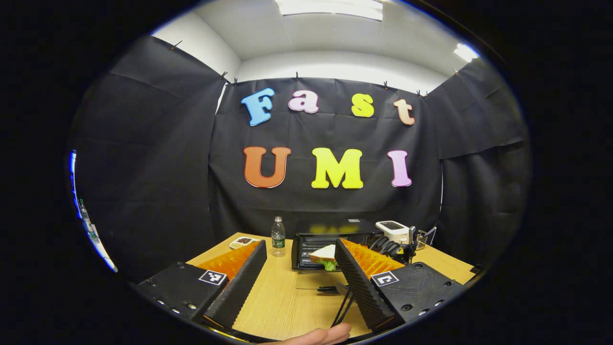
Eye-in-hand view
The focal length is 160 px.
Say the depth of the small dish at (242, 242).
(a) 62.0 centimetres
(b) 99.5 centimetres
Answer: (a)
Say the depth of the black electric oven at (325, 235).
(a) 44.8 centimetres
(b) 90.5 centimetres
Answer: (a)
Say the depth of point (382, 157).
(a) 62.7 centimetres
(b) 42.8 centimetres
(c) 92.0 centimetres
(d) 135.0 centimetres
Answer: (c)
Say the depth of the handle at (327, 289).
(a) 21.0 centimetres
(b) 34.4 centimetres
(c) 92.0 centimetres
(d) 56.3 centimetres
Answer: (b)
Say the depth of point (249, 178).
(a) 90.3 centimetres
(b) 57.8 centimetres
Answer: (a)
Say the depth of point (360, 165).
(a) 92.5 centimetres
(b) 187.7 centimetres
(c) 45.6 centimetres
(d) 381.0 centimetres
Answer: (a)
